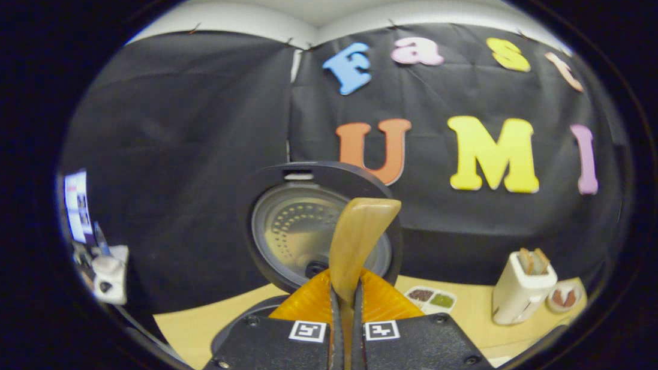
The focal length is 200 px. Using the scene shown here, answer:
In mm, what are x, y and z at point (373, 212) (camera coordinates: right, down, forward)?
(24, 17, 99)

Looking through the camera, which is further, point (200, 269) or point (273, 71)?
point (273, 71)

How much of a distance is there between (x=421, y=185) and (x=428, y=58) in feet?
2.26

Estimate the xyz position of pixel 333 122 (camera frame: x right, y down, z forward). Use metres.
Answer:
(0.019, -0.337, 0.872)

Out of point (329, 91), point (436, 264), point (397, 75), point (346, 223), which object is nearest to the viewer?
point (346, 223)

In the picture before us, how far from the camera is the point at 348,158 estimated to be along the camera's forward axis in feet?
2.74

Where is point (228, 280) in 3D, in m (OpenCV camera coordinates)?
(-0.511, 0.522, 0.747)

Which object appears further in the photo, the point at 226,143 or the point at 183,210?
the point at 226,143

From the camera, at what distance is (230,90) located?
77.2 centimetres

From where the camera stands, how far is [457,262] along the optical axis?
0.55 metres

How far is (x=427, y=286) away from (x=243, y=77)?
4.410 feet

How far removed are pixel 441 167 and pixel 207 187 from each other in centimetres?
96.6

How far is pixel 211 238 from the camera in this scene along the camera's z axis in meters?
0.73

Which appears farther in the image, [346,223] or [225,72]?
[225,72]

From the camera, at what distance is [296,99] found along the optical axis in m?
0.97

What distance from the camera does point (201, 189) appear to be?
2.337ft

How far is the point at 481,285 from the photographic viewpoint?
1.553ft

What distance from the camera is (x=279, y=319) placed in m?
0.06

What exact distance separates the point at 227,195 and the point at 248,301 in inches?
21.96

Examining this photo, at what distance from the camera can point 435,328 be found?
0.05m

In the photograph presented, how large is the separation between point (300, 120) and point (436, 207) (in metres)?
0.80

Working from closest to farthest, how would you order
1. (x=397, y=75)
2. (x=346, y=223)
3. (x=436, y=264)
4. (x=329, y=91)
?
(x=346, y=223) → (x=436, y=264) → (x=397, y=75) → (x=329, y=91)

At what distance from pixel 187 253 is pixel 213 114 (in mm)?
724
